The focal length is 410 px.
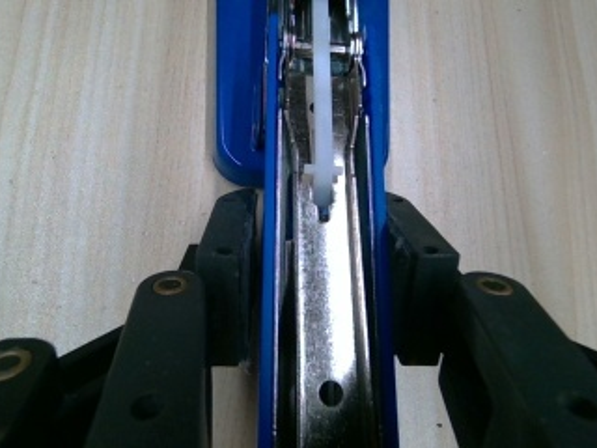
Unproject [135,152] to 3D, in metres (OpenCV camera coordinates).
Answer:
(-0.046, -0.020, 0.112)

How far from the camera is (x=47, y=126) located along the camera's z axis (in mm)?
110

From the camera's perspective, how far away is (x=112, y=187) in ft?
0.36

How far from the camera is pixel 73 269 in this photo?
0.10m

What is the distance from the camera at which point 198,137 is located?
11.6cm

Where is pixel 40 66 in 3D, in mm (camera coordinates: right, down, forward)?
(-76, -46, 114)

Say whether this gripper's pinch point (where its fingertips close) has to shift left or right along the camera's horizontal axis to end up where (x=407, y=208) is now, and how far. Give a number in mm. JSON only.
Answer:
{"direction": "right", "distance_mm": 17}

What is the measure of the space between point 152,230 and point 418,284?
7.2cm

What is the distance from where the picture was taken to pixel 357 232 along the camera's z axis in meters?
0.08

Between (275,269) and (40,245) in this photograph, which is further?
(40,245)

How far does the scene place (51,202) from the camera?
0.10 meters

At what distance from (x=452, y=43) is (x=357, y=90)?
0.247 feet

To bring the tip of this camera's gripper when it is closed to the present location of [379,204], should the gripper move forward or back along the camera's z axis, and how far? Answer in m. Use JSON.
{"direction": "back", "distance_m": 0.034}

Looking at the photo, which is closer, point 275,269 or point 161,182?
point 275,269

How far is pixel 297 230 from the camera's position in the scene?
77mm

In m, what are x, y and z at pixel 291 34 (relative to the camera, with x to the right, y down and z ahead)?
(-0.001, -0.041, 0.086)

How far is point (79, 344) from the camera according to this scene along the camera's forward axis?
9.8 centimetres

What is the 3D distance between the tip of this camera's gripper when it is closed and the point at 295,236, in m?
0.04

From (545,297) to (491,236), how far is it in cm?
2.3

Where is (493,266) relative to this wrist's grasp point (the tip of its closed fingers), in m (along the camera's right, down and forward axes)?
(0.052, 0.006, 0.008)

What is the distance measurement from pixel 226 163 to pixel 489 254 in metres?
0.08

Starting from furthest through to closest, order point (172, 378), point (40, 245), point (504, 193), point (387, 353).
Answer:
1. point (504, 193)
2. point (40, 245)
3. point (387, 353)
4. point (172, 378)

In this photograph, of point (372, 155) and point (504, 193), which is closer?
point (372, 155)

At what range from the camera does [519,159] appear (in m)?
0.13

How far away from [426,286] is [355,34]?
0.06 meters

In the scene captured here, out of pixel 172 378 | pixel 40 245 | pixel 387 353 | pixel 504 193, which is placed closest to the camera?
pixel 172 378

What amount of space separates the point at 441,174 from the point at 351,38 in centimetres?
5.6
